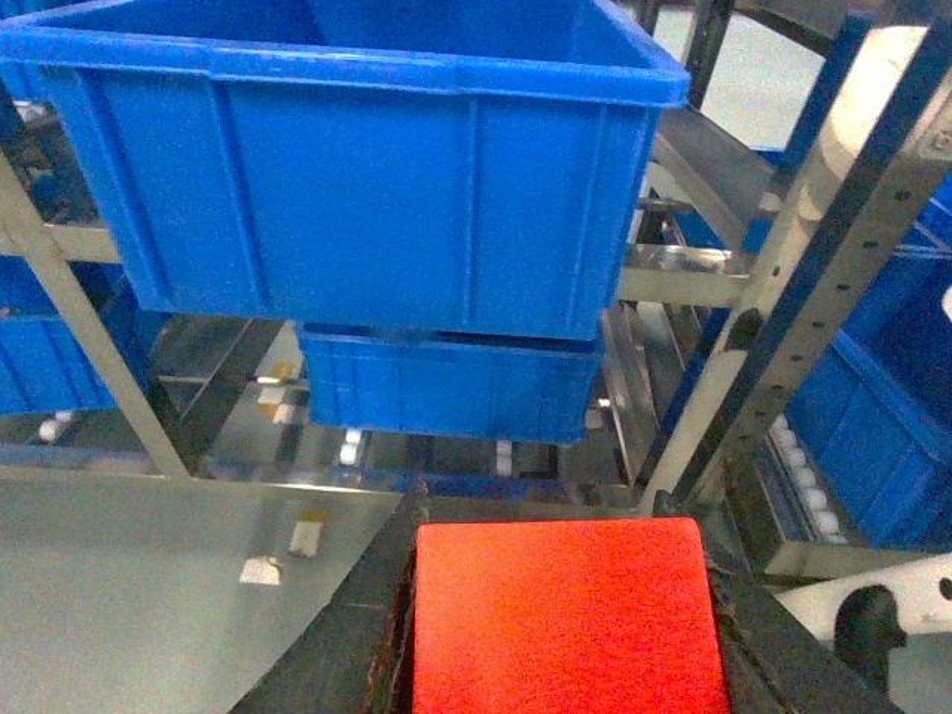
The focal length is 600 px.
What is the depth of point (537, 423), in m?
0.884
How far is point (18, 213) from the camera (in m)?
0.502
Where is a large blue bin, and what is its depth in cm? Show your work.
Pixel: (424, 164)
Opposite edges: (84, 169), (641, 169)
Apparent size = 641 - 84 = 557 px
True size ≈ 31.7 cm
Distance from the camera = focal length × true size / apparent size = 600 × 31.7 / 557 = 34.1 cm
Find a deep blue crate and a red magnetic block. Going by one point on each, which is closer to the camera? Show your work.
Deep blue crate: pixel (444, 386), depth ≈ 84.3 cm
Red magnetic block: pixel (560, 616), depth ≈ 6.7 cm
Depths: 6.7 < 84.3
Answer: red magnetic block
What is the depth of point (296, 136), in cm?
31.8
